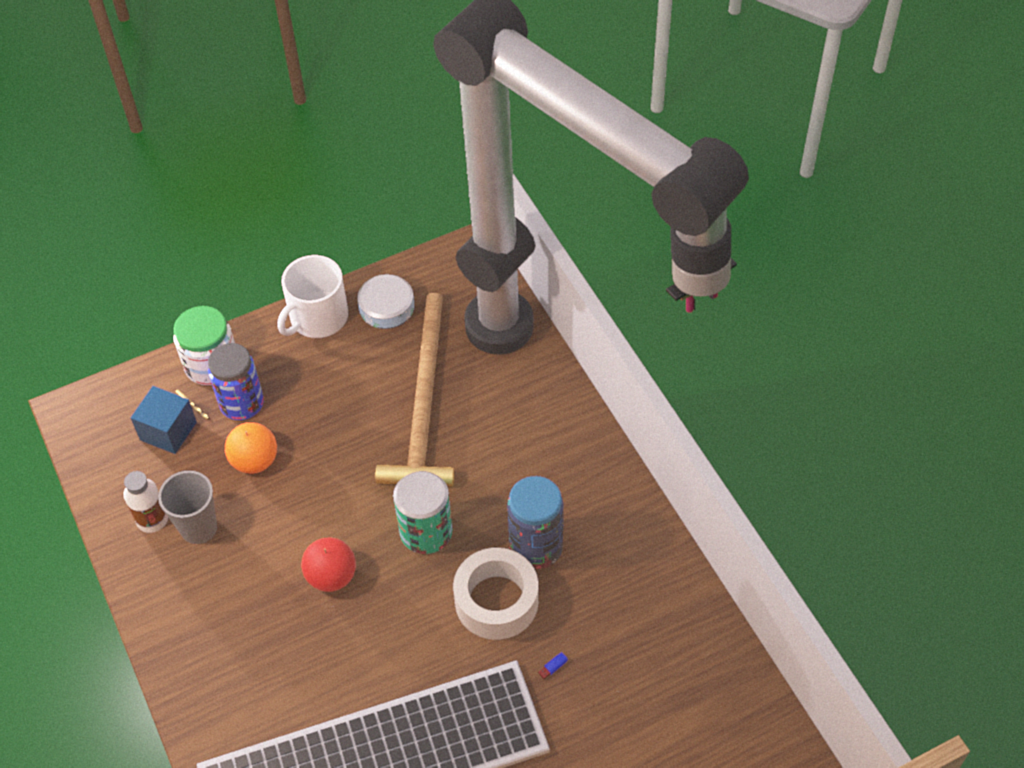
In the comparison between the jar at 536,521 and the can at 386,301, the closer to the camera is the jar.
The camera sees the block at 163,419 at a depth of 2.21 m.
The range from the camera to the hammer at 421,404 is 2.25 m.
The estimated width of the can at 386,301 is 0.08 m.
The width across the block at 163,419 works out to 0.08 m.
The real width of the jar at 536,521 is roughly 0.07 m.
